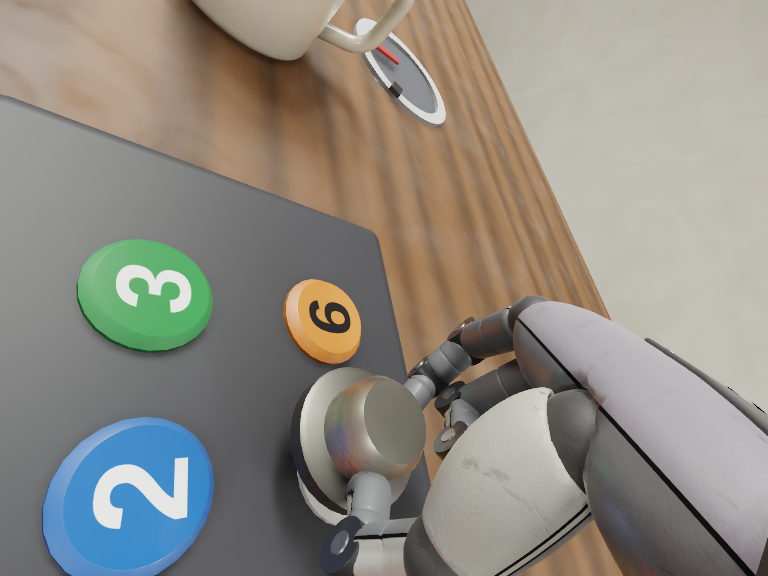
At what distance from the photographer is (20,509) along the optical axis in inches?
3.75

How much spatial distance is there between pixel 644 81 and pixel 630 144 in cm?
52.3

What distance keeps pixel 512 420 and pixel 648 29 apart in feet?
14.704

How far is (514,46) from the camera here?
4345 millimetres

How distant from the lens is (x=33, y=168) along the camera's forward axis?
0.425 feet

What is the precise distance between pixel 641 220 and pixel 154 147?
3665mm

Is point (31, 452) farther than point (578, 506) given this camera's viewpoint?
Yes

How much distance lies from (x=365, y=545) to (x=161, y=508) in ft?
0.180

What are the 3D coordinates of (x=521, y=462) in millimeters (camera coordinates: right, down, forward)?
(24, 30, 72)

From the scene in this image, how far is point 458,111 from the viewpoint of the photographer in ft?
1.599

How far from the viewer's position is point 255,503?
0.131m

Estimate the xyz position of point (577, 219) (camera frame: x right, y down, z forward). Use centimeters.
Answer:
(164.3, -58.2, 353.0)

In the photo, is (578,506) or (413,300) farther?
(413,300)

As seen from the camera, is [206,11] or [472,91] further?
[472,91]

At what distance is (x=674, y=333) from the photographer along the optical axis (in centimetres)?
289.0

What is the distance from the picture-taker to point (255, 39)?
24.5cm

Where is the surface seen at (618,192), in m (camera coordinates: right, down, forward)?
(1.878, -0.765, 3.329)

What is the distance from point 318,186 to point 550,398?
0.192 m

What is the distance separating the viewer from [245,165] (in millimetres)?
207

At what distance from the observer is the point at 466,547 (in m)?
0.076

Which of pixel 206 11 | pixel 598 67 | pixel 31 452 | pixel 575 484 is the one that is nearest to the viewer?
pixel 575 484

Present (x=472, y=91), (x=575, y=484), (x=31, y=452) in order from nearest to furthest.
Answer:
(x=575, y=484)
(x=31, y=452)
(x=472, y=91)

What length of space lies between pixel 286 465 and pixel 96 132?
0.137m
